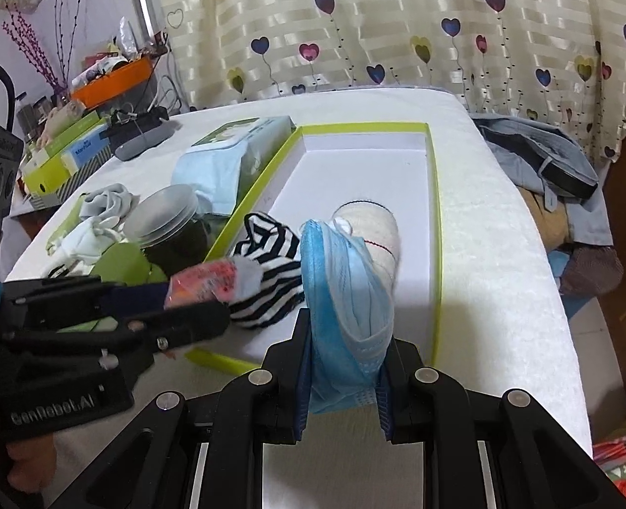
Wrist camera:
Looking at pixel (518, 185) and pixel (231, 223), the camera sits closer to pixel (231, 223).
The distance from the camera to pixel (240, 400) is 71 millimeters.
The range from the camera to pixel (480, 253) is 200 millimeters.
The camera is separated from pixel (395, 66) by 613 millimeters.
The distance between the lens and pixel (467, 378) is 142 millimeters.
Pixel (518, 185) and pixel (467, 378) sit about 527 millimeters from each other.
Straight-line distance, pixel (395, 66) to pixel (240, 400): 759 millimeters.
